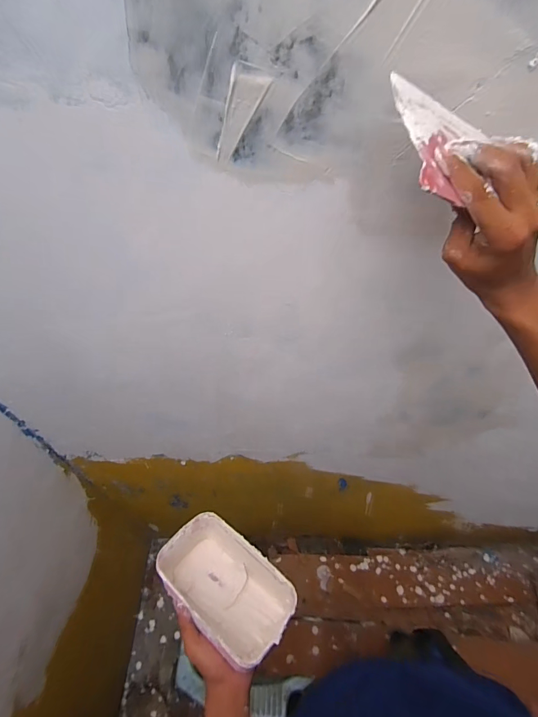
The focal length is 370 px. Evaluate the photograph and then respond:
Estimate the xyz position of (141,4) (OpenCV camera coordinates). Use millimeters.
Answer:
(-103, -286, 300)

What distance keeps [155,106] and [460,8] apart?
272 mm

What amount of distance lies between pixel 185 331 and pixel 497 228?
0.46m

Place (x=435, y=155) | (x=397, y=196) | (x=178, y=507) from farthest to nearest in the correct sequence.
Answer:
(x=178, y=507), (x=397, y=196), (x=435, y=155)

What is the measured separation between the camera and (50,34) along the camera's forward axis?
0.32m

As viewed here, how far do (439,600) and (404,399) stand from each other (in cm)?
112.0

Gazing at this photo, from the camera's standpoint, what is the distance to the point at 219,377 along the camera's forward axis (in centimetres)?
72.4

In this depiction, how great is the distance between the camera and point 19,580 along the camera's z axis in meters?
0.81

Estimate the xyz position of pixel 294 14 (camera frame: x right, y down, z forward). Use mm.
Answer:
(21, -280, 302)

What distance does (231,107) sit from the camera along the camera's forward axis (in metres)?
0.35

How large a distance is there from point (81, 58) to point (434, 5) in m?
0.30

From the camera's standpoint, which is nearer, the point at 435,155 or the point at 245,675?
the point at 435,155

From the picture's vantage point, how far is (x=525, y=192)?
0.28 metres

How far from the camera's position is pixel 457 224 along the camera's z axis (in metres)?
0.32

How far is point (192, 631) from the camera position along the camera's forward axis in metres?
0.50

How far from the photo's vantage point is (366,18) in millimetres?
301

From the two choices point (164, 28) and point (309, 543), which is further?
point (309, 543)

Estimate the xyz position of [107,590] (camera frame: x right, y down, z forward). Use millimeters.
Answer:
(-472, 677, 1084)

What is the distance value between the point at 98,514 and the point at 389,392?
0.95 m

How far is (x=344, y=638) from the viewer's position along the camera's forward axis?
126.1cm

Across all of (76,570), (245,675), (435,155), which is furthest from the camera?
(76,570)

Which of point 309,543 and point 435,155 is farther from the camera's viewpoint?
point 309,543

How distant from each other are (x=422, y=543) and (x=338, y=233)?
1.46m
